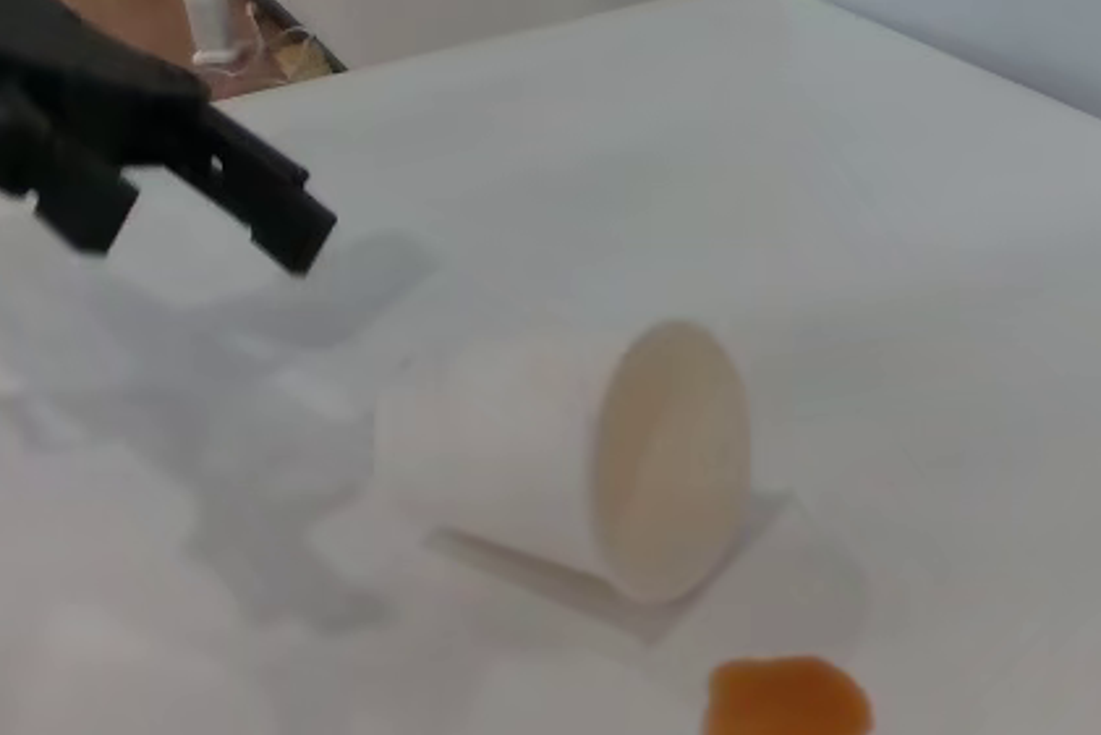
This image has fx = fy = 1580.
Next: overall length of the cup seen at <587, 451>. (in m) About 0.103 m.
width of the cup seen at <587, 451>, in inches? About 2.3 in.
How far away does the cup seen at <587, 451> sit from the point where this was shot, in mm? About 395 mm.
